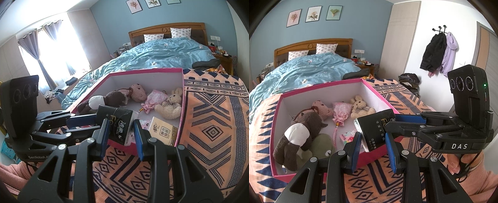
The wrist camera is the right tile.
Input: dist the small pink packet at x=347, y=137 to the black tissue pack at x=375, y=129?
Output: ~13.2 cm.
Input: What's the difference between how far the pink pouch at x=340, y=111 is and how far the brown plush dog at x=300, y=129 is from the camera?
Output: ~15.9 cm.
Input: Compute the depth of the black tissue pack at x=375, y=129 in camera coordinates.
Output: ~12.3 cm.
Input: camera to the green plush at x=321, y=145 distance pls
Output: ~16.7 cm.
